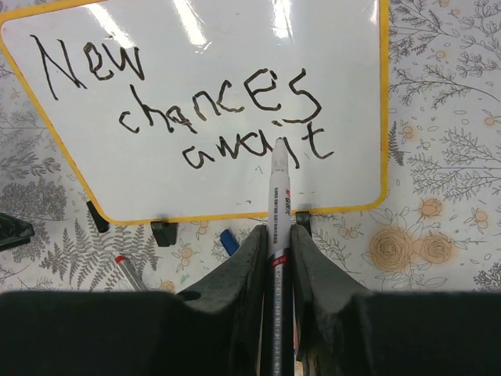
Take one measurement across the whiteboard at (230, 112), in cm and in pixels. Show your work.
Real size ≈ 30.1 cm
Edges: (39, 112), (387, 112)
Size in the image = 387 − 39 = 348 px
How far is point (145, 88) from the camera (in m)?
0.276
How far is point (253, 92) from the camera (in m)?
0.268
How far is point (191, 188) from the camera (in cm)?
33.1
